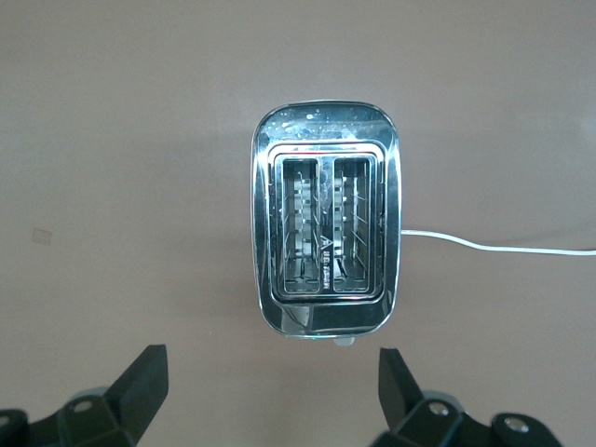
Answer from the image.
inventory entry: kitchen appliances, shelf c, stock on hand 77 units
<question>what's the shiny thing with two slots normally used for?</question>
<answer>toasting bread</answer>
<question>Using depth, how far is the spot at pixel [229, 172] from the spot at pixel [256, 60] (inches)?</question>
<answer>6.6 inches</answer>
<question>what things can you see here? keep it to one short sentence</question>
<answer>there's a shiny two-slot toaster with a white cord on a plain surface, plus two black gripper fingers.</answer>
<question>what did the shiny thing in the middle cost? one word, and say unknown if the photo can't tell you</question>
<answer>unknown</answer>
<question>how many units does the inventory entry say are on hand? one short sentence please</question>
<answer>the entry says 77 units are on hand.</answer>
<question>How far are the spot at pixel [88, 142] and the toaster at [324, 234] from each other (inches)?</question>
<answer>15.9 inches</answer>
<question>Which is the closer of the two, the spot at pixel [314, 66] or the spot at pixel [297, 161]?</question>
<answer>The spot at pixel [297, 161]</answer>
